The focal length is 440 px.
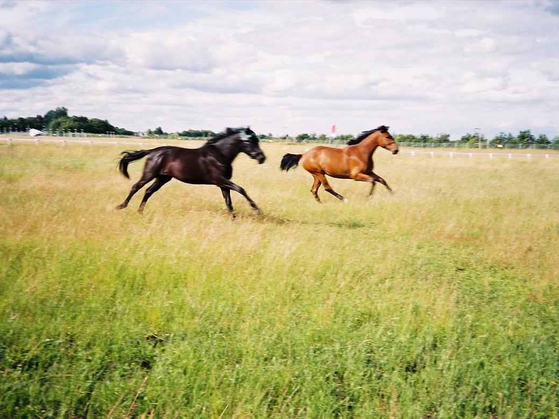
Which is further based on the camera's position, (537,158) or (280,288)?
(537,158)

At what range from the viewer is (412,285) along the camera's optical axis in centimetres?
637

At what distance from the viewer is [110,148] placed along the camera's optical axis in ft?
114

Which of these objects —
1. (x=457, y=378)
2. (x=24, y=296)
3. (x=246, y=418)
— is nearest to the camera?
(x=246, y=418)

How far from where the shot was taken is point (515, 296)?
6.31 metres

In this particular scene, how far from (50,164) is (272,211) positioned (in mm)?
14233

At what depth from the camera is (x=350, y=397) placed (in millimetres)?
3814

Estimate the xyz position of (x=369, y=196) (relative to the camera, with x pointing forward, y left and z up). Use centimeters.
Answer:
(1389, -284, 40)

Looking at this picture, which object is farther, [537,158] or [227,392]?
[537,158]

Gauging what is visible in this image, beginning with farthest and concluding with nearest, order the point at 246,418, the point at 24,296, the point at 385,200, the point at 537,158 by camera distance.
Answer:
the point at 537,158
the point at 385,200
the point at 24,296
the point at 246,418

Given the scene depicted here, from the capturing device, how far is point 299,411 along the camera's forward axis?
137 inches

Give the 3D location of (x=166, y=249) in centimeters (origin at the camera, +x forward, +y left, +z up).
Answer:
(699, 178, -63)

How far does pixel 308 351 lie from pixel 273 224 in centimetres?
550

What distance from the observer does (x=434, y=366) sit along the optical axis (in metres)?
4.22

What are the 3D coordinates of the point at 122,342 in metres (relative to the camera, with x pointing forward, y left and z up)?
(4.27, 1.51, -1.28)

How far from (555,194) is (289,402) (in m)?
16.8

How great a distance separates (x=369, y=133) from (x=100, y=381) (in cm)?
1132

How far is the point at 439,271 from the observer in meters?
7.27

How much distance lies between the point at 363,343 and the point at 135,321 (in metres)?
2.40

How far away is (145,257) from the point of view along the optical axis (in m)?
6.52

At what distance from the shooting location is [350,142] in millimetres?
13815

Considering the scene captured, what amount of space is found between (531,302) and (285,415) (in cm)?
437

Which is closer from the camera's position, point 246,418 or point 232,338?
point 246,418
